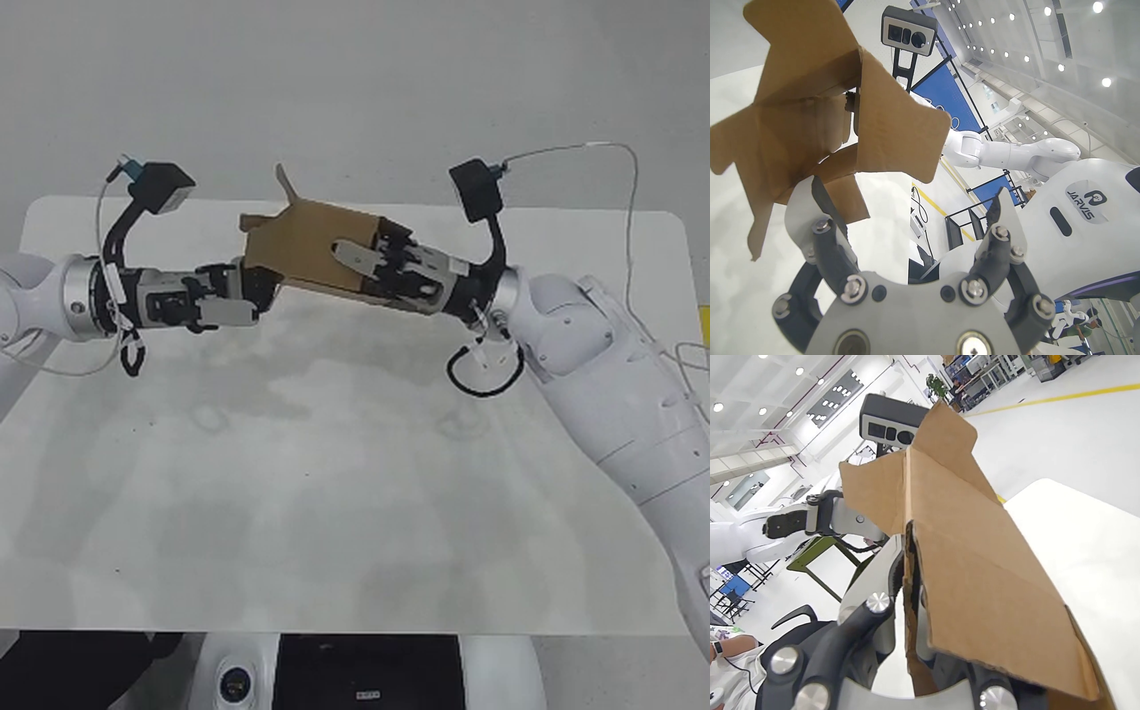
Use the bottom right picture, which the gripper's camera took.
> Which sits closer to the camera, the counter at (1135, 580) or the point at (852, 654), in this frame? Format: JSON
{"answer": "point at (852, 654)"}
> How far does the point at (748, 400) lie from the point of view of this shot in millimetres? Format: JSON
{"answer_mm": 5113}
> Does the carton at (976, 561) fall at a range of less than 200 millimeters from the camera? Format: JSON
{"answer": true}
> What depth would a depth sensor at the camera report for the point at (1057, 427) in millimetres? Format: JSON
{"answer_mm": 1773}
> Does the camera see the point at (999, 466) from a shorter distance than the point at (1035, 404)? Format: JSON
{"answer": true}
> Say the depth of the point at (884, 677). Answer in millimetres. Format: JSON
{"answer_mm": 443}
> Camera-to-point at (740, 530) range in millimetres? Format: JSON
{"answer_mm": 450}
